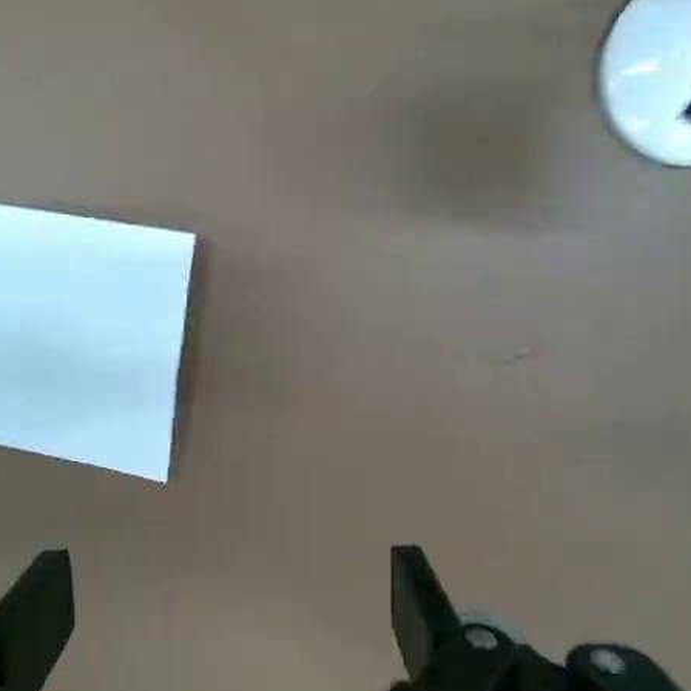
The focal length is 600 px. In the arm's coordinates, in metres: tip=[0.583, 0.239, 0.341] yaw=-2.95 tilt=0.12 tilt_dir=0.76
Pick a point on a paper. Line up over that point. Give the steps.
Paper: at (17, 327)
Where the gripper would land: (300, 341)
Gap right in the image ≈ -0.237 m
Gap up in the image ≈ 0.009 m
Image right, in the arm's axes = (cos(yaw), sin(yaw)) = (cos(-2.95), sin(-2.95)) = (-0.982, -0.190)
Image up, in the arm's axes = (-sin(yaw), cos(yaw)) = (0.190, -0.982)
Move = gap right × image right + gap up × image up = -0.237 × (-0.982, -0.190) + 0.009 × (0.190, -0.982) = (0.234, 0.036) m
Goal = tip + move = (0.583, 0.239) + (0.234, 0.036) = (0.817, 0.275) m
Distance to move = √(0.234² + 0.036²) = 0.237 m
Already lined up (within 0.02 m)? 0.237 ≥ 0.02, so no
